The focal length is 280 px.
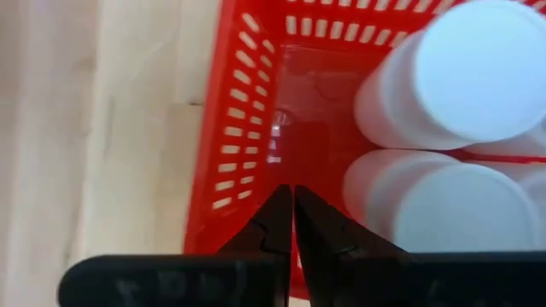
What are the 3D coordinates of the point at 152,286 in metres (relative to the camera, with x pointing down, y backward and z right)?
(0.017, -0.034, -0.015)

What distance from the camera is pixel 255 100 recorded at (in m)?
0.122

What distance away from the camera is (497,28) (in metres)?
0.066

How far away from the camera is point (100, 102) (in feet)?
0.512

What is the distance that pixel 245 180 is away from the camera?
123mm

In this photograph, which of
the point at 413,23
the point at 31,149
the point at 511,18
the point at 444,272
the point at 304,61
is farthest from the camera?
the point at 31,149

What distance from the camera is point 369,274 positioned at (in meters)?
0.046

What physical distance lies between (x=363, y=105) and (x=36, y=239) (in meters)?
0.195

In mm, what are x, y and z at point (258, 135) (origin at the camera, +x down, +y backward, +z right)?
(-8, -130, -6)

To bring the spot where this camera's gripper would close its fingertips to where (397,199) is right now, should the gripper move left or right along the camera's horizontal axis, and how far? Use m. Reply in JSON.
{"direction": "right", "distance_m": 0.024}

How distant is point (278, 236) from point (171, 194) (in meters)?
0.105

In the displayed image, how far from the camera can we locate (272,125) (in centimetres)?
14.1

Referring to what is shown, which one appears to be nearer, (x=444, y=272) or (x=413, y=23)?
(x=444, y=272)

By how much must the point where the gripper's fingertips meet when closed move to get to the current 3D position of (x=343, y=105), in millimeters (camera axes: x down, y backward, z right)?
(-42, -28, 25)

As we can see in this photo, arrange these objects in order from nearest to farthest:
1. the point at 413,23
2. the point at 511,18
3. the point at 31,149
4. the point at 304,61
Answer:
1. the point at 511,18
2. the point at 413,23
3. the point at 304,61
4. the point at 31,149

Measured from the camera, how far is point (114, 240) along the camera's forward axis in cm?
15.7

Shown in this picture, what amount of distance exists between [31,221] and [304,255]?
16.9cm

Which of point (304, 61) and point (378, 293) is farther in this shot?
point (304, 61)

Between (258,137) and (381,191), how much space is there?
0.063m

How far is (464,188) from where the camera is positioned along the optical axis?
0.070 meters

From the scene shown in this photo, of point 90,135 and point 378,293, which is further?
point 90,135

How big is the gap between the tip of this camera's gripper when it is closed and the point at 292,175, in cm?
3.2

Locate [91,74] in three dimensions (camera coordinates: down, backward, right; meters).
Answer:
(-0.045, -0.156, -0.102)

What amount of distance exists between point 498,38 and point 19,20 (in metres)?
0.227

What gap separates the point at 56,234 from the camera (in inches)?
6.31

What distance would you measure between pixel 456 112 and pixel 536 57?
22 millimetres

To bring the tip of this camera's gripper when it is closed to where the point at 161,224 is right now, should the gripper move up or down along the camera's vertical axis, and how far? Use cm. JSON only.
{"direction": "down", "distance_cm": 2.1}
